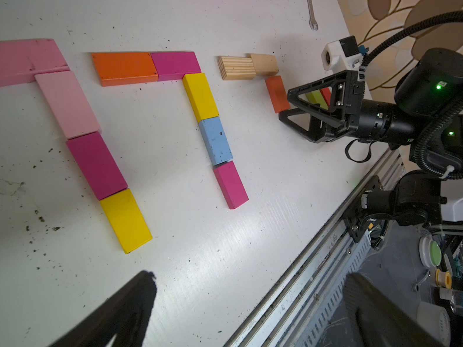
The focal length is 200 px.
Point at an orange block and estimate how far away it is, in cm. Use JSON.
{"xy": [121, 67], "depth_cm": 22.2}
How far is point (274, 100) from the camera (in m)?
0.360
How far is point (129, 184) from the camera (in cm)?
22.1
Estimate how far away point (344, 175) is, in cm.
45.8
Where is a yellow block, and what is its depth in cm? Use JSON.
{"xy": [119, 205], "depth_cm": 20.2}
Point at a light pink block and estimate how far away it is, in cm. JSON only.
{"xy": [18, 54], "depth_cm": 17.7}
